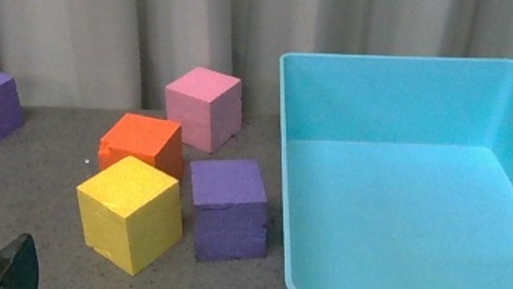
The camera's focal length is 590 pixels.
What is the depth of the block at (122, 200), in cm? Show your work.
Actual size ≈ 8.5 cm
Endpoints: (100, 172), (164, 252)
Size in the image = √((164 - 100)² + (252 - 172)²) = 102 px
Depth = focal length × actual size / size in the image = 590 × 8.5 / 102 = 49.2 cm
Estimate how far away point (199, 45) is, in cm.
67.7
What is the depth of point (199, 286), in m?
0.465
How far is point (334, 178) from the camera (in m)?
0.587
